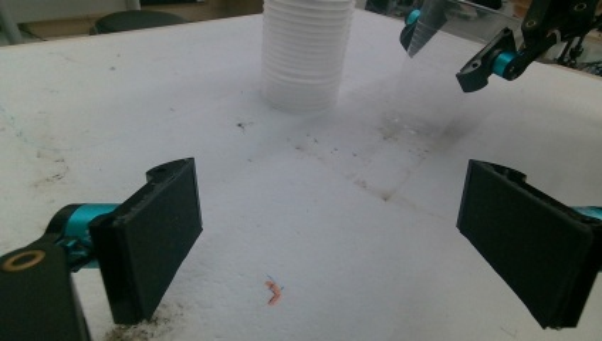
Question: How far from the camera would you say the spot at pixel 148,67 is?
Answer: 30.1 centimeters

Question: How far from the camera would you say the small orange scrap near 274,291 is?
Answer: 13.4 centimeters

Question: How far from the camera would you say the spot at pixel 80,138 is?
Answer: 20.1 centimeters

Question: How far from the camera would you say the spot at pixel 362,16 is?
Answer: 60.6 centimeters

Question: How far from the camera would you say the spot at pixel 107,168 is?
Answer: 18.2 centimeters

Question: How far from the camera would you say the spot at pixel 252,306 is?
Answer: 12.8 centimeters

